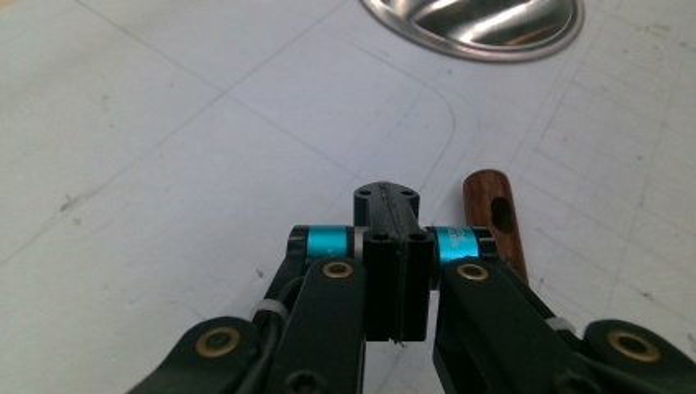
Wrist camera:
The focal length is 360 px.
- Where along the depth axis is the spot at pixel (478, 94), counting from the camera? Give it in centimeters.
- about 17.9 cm
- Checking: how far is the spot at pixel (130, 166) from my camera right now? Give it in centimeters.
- about 14.3 cm
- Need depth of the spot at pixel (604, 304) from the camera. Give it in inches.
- about 5.1 in
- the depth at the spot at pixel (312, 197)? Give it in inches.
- about 5.6 in
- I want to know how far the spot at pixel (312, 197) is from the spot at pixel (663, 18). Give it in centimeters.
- about 25.9 cm
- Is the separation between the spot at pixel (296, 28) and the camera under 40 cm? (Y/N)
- Y
